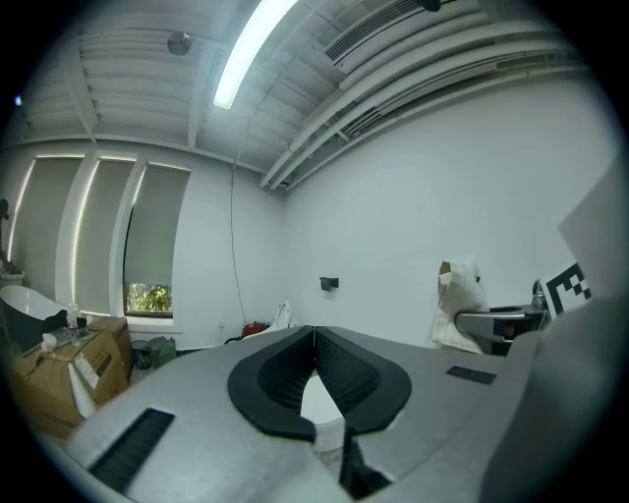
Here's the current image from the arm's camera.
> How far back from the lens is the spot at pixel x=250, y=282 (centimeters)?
The range from the camera to the spot at pixel x=250, y=282 is 205.9 cm.
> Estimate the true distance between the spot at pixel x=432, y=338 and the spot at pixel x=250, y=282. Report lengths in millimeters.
distance from the spot at pixel x=432, y=338 to the spot at pixel x=250, y=282 is roughly 2225 mm
